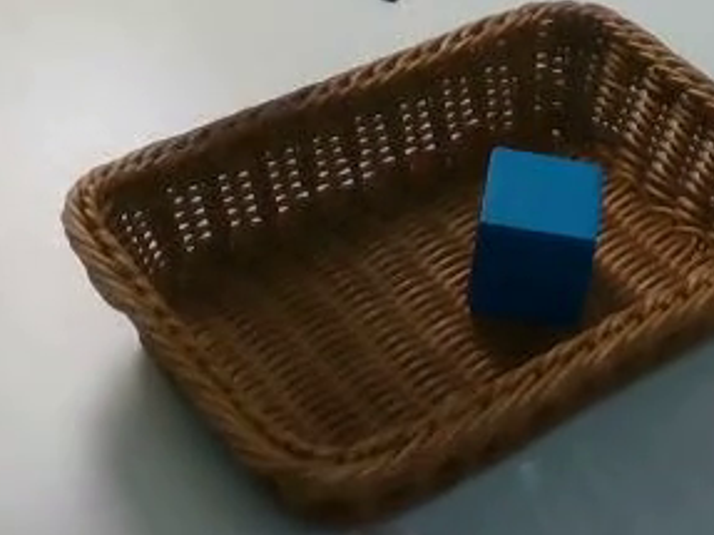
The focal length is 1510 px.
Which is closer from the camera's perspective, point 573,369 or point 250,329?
point 573,369

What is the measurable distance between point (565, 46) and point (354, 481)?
1.005 feet

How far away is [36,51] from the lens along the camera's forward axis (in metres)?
0.79

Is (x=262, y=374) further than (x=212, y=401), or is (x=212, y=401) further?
(x=262, y=374)

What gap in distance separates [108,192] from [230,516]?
140 mm

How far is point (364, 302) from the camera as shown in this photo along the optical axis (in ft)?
2.15

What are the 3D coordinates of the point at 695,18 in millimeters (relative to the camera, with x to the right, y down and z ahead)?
(192, -142, 851)

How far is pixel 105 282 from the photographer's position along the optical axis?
578 mm

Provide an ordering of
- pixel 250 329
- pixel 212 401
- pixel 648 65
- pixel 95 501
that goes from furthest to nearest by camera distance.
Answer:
pixel 648 65 > pixel 250 329 > pixel 95 501 > pixel 212 401

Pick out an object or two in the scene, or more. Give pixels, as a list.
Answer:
- basket (287, 419)

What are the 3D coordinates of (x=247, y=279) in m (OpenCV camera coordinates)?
(-0.048, 0.005, 0.663)

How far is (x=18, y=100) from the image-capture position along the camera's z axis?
757mm

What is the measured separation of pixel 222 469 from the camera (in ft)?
1.96

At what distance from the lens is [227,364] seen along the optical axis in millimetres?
624

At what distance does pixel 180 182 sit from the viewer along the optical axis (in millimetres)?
637

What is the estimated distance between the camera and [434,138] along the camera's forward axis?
0.71 m

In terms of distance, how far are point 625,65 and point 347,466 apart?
29.7 cm

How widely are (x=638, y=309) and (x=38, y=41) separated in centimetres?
37.2
